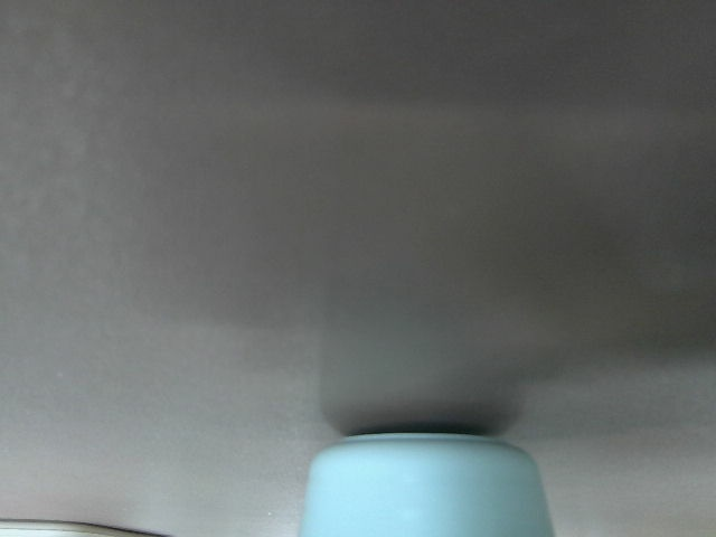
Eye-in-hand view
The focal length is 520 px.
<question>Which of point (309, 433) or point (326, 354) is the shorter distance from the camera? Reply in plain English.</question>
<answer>Out of point (309, 433) and point (326, 354), closest to the camera is point (326, 354).</answer>
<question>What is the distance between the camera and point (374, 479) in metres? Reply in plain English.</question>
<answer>From where the picture was taken, point (374, 479) is about 0.101 m away.</answer>
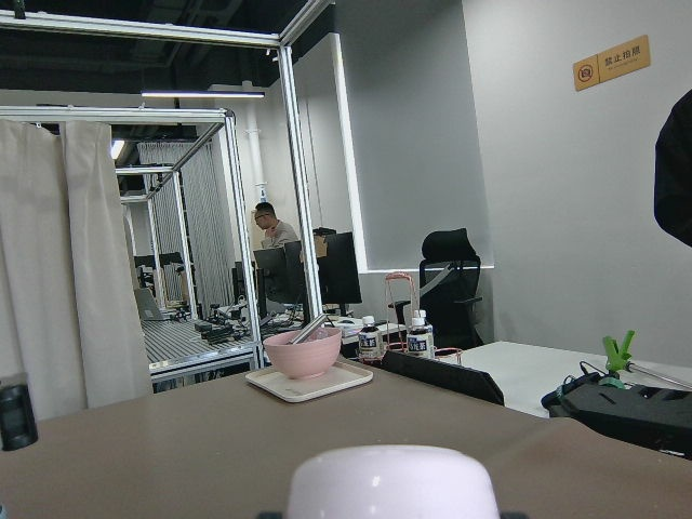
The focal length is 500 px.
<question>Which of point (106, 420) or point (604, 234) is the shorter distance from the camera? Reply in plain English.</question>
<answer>Out of point (106, 420) and point (604, 234), closest to the camera is point (106, 420).</answer>
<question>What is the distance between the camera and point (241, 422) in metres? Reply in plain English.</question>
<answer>From where the picture was taken, point (241, 422) is about 0.955 m away.</answer>
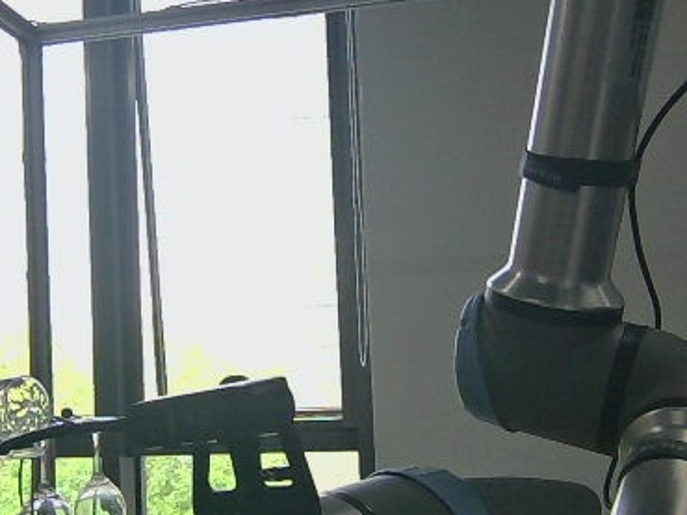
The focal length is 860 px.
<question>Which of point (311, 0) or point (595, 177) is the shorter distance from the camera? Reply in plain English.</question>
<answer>Out of point (311, 0) and point (595, 177), closest to the camera is point (595, 177).</answer>
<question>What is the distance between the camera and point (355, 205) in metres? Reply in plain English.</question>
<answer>From where the picture was taken, point (355, 205) is about 2.716 m away.</answer>
